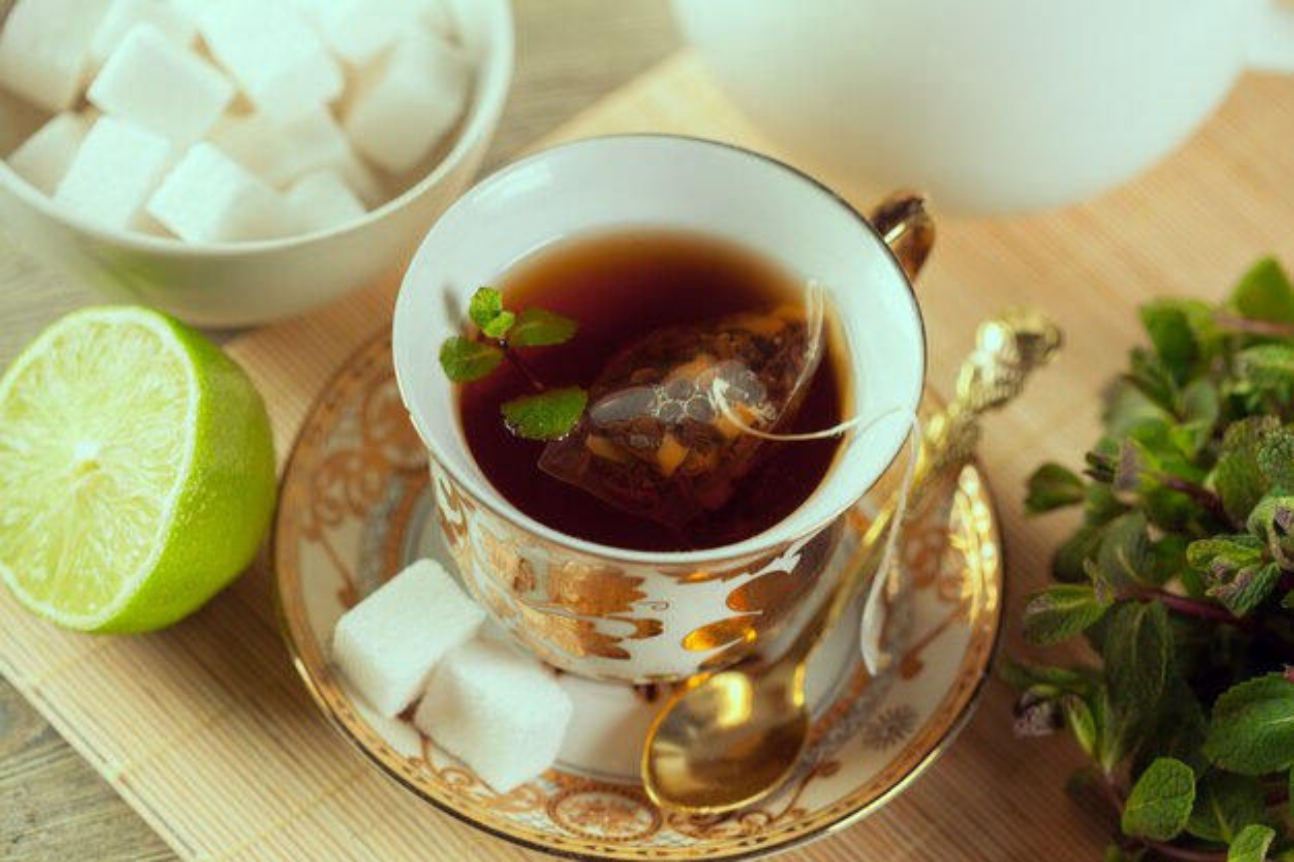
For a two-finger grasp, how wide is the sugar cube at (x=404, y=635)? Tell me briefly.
15 millimeters
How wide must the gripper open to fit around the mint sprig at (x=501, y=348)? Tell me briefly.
Roughly 21 millimeters.
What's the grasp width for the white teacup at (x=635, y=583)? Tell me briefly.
Something like 85 millimeters.
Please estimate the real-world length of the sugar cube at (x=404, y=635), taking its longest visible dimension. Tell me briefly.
I make the sugar cube at (x=404, y=635) about 23 millimeters.
